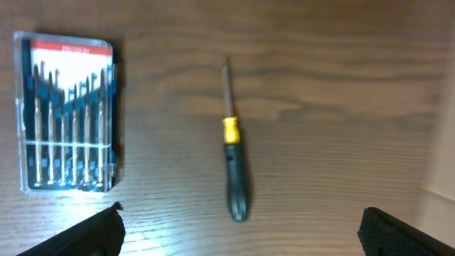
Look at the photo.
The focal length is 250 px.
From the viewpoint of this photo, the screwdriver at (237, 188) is 0.228 metres away.
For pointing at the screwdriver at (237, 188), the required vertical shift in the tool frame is down.
